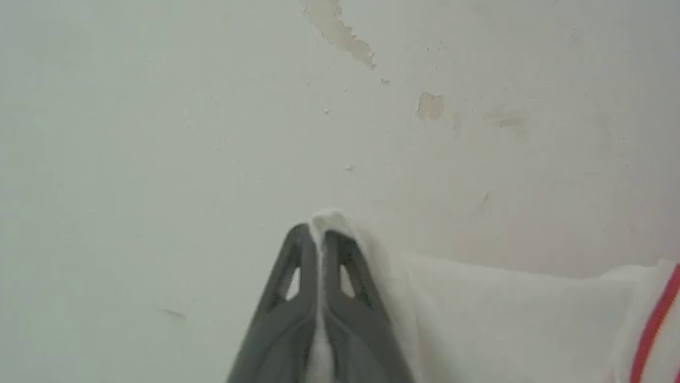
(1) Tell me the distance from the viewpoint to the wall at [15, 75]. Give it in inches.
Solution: 8.8
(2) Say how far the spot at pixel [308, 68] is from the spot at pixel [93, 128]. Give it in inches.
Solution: 4.1
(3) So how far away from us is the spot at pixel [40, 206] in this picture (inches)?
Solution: 8.9
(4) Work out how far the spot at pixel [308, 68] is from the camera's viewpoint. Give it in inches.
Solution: 8.7
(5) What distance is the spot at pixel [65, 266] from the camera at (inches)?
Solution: 9.1
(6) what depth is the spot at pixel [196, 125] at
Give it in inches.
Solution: 8.6
